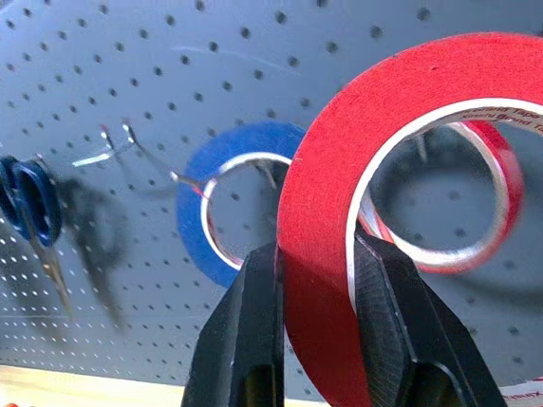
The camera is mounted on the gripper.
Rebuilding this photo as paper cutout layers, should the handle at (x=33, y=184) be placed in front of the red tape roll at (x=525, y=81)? no
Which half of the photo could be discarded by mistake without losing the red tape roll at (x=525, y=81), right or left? left
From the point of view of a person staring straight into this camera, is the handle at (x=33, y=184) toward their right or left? right
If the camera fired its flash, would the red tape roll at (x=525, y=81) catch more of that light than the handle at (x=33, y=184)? yes
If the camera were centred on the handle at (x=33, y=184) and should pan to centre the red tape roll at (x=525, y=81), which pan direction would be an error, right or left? left
